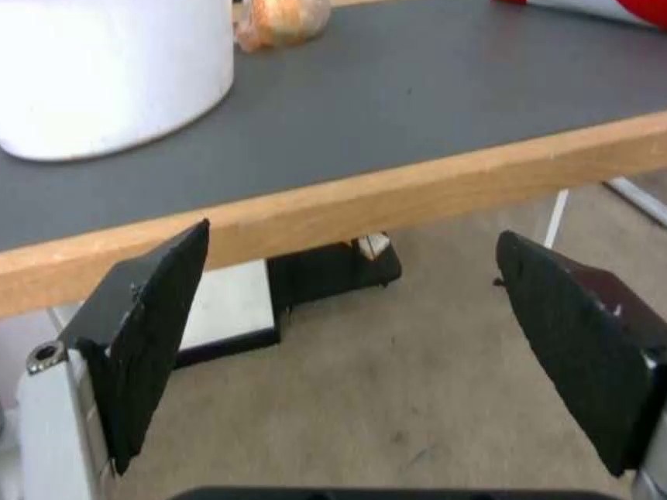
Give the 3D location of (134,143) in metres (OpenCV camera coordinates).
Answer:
(-0.143, -0.057, 0.267)

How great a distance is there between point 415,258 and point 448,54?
3.402 feet

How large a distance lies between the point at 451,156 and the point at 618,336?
0.168 m

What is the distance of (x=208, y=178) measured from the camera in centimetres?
23.8

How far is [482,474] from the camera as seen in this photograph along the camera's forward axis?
0.875 metres

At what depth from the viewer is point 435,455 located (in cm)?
90.6

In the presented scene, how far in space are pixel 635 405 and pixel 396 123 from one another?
21.4 cm

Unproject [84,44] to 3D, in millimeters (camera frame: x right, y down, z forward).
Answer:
(-150, -93, 223)

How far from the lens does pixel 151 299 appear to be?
0.302 ft

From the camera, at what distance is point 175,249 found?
106 millimetres

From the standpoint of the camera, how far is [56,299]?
0.684 ft

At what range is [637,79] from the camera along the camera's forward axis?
29.3 centimetres

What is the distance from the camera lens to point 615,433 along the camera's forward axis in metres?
0.084

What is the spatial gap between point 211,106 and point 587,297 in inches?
11.15

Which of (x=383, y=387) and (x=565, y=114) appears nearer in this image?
(x=565, y=114)

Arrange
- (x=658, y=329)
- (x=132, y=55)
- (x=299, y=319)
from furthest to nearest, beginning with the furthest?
(x=299, y=319), (x=132, y=55), (x=658, y=329)

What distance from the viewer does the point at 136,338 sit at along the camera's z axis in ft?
0.282

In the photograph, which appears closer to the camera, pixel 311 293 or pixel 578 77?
pixel 578 77

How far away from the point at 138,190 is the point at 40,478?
198mm

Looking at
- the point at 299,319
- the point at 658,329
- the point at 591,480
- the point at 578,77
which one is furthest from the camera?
the point at 299,319

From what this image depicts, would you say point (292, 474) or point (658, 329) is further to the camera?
point (292, 474)

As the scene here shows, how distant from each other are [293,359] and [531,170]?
95.0 cm

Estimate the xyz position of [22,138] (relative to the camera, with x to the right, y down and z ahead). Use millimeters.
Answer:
(-214, -58, 253)
